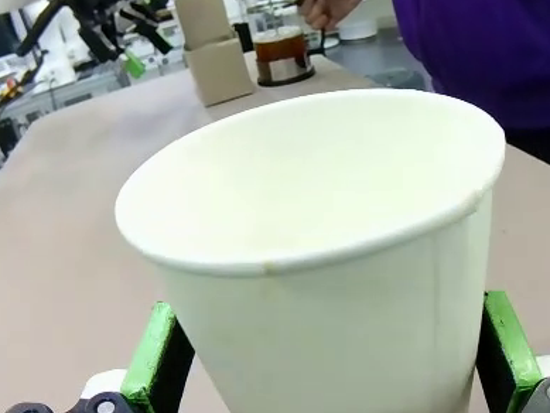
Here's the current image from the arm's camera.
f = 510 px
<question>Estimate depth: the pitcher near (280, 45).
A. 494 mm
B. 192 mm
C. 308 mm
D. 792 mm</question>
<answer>D</answer>
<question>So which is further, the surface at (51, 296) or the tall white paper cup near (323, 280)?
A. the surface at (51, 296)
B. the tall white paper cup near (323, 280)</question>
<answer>A</answer>
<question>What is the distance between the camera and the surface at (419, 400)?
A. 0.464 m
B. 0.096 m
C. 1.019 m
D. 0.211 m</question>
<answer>B</answer>
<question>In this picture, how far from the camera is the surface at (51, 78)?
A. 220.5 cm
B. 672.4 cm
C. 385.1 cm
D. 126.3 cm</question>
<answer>A</answer>
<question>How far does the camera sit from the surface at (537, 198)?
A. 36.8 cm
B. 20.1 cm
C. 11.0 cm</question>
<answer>A</answer>
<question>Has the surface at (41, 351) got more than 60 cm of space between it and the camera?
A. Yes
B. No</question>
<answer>B</answer>
